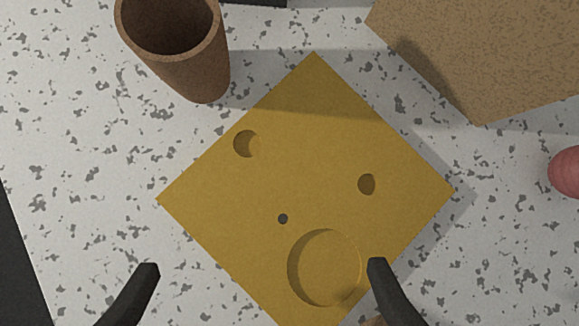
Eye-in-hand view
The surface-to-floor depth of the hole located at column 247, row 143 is 0.5 centimetres.
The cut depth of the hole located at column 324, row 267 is 0.4 centimetres.
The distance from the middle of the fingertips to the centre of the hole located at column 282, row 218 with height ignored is 2.3 centimetres.
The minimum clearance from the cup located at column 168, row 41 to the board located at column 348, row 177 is 2.2 centimetres.
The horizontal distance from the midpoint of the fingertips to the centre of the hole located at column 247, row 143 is 7.1 centimetres.
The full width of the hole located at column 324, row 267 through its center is 5.1 centimetres.
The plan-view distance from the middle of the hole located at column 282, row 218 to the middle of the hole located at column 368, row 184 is 6.4 centimetres.
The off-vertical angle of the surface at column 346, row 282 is 90°.
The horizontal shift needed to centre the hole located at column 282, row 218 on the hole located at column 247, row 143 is 5.6 centimetres.
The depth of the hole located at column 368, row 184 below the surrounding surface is 0.8 centimetres.
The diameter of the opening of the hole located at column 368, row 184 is 1.5 centimetres.
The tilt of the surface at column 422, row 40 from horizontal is 90°.
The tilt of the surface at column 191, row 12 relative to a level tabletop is 88°.
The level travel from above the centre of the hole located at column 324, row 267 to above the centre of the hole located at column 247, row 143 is 9.8 centimetres.
